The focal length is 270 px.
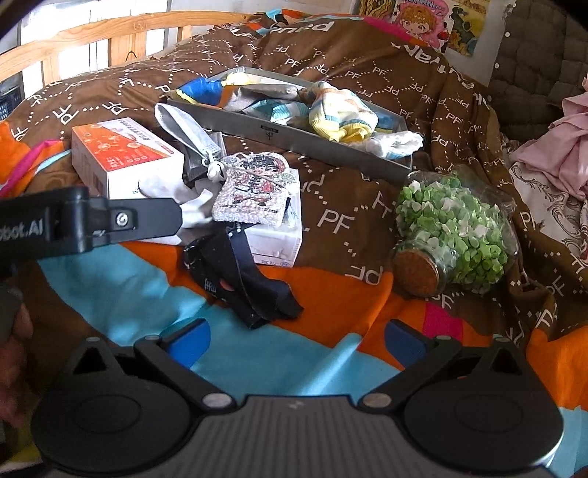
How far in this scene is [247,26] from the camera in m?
0.703

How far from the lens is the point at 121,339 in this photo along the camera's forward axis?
135 millimetres

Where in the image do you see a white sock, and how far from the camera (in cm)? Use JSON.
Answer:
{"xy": [191, 213], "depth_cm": 19.6}

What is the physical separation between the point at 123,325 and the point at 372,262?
8.13 inches

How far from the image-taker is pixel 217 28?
0.612m

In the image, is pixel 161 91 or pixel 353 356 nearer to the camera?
pixel 353 356

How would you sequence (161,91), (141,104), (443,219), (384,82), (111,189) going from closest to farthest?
(111,189)
(443,219)
(141,104)
(161,91)
(384,82)

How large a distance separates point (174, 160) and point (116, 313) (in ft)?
0.456

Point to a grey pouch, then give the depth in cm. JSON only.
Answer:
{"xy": [187, 132], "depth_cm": 22.2}

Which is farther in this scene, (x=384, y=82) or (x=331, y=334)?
(x=384, y=82)

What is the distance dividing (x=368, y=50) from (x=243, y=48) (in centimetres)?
32.0

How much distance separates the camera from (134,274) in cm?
16.5

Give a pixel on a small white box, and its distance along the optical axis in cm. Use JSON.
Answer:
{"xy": [275, 239], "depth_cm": 20.7}

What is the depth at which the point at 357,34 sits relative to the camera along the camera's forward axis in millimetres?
541

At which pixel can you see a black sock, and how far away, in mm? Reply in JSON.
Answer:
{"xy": [242, 276], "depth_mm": 177}

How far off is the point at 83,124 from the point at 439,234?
42.9cm

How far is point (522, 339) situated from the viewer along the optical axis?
173 millimetres

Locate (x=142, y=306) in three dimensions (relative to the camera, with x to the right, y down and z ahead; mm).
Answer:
(-101, 33, 156)

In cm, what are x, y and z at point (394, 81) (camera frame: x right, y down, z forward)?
(23.3, -41.8, 52.7)

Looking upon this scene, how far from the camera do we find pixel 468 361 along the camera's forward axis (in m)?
0.071

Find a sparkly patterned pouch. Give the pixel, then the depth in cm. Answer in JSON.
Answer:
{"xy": [253, 191], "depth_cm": 21.0}

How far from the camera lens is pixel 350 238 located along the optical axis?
0.853 ft

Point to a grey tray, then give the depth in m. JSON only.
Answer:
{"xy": [316, 142], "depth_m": 0.311}
